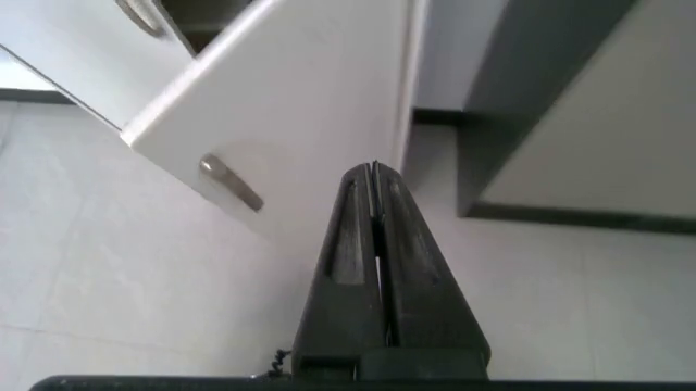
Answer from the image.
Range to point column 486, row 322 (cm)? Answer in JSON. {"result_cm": 99.6}
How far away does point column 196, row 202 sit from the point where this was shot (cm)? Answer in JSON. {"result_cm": 114.9}
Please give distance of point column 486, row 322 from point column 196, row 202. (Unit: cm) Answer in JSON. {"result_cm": 94.7}
